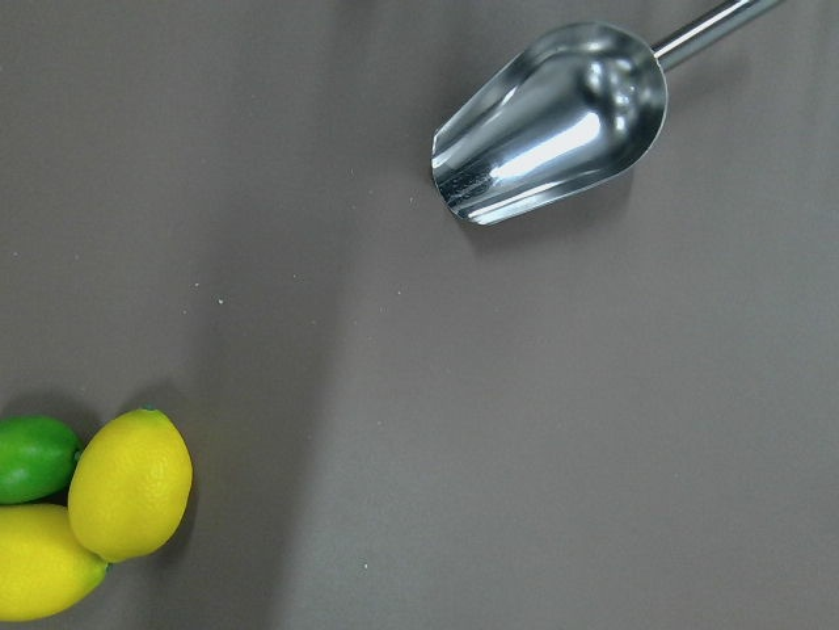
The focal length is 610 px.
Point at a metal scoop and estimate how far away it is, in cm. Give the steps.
Location: (572, 112)
Edges: (552, 32), (650, 144)
Size in the image = √((650 − 552)² + (144 − 32)²) = 149 px
True size ≈ 9.3 cm
Distance from the camera = focal length × true size / size in the image = 610 × 9.3 / 149 = 38.1 cm
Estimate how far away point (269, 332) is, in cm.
40.2
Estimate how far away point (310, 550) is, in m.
0.401
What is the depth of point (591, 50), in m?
0.374
